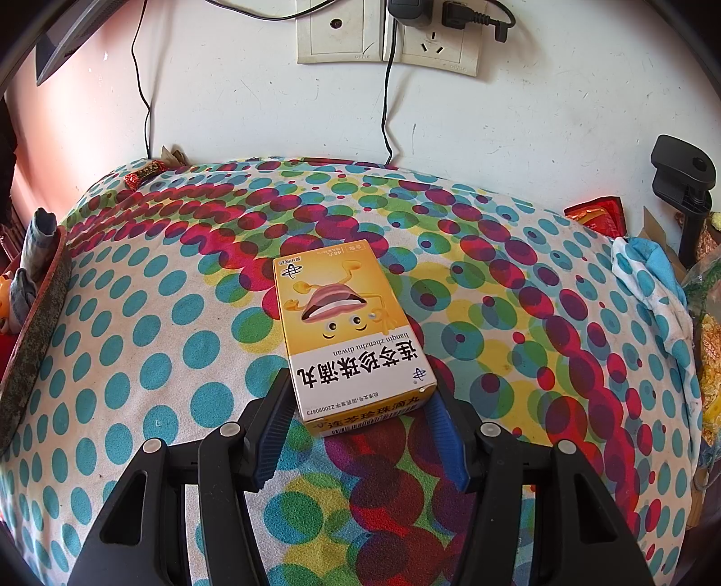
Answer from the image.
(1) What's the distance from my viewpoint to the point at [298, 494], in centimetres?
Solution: 9.3 centimetres
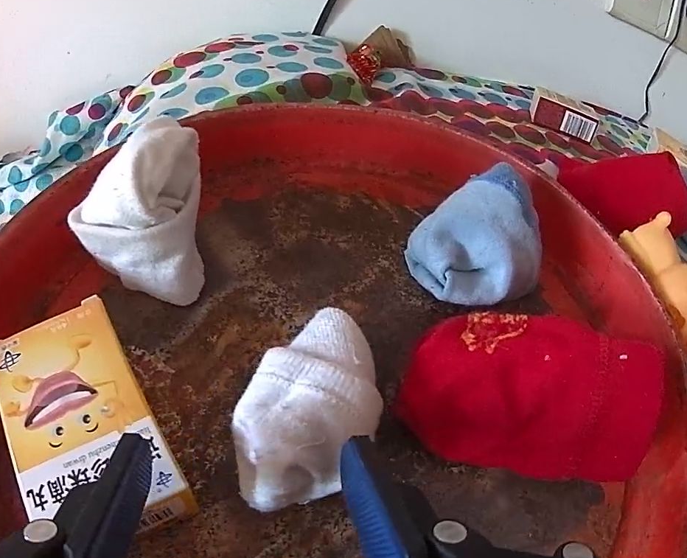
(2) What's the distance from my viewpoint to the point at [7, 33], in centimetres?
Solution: 35.0 centimetres
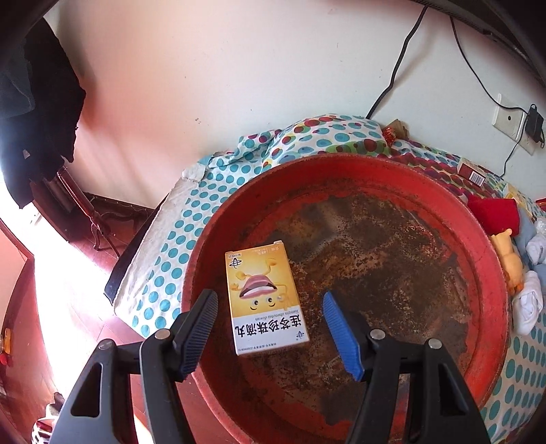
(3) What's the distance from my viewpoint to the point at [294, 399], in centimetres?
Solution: 12.3 centimetres
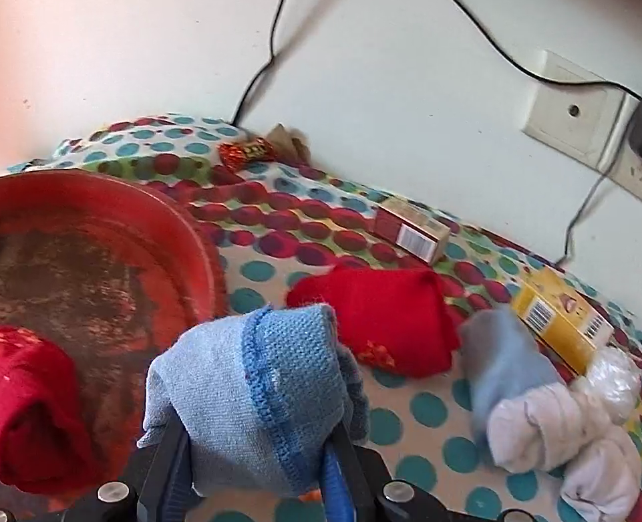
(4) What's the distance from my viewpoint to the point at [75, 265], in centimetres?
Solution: 26.0 centimetres
